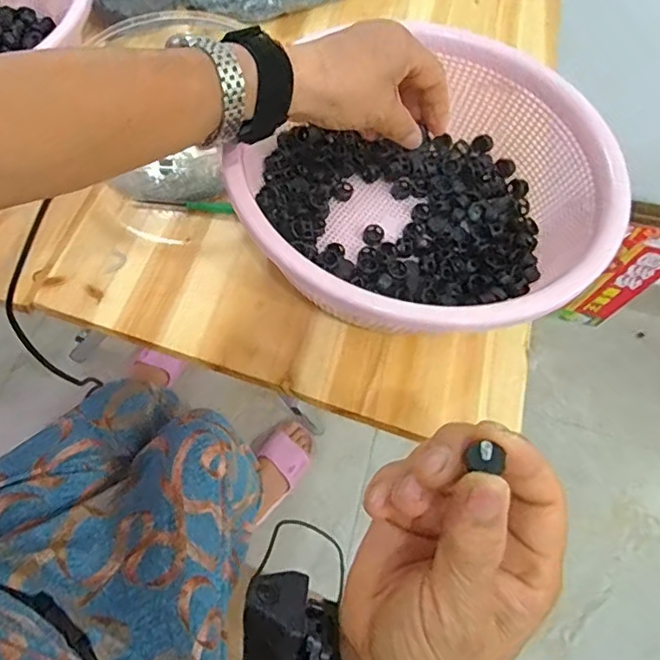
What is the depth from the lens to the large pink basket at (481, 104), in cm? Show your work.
Edges: (298, 291), (583, 95)
Physical span across the line of sight ≈ 26.8 cm
Apparent span = √((583 − 298)² + (291 − 95)²) = 346 px
Focal length ≈ 550 px
Depth = focal length × physical span ÷ apparent span = 550 × 26.8 ÷ 346 = 42.6 cm
